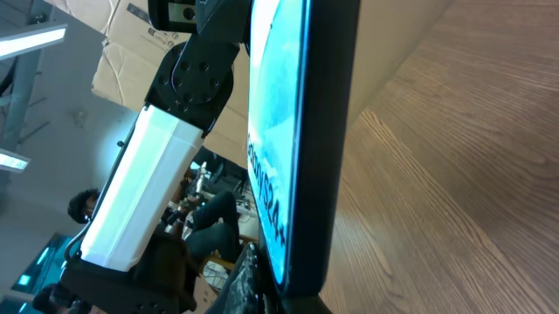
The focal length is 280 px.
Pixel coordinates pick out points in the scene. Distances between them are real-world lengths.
Q: Find the distance between the point at (x=37, y=101) and the point at (x=198, y=51).
A: 522.7 centimetres
Q: Need depth of the point at (x=60, y=77) from the camera.
A: 399.6 centimetres
Q: What distance separates the point at (x=475, y=162) from the camera?
A: 45.6 centimetres
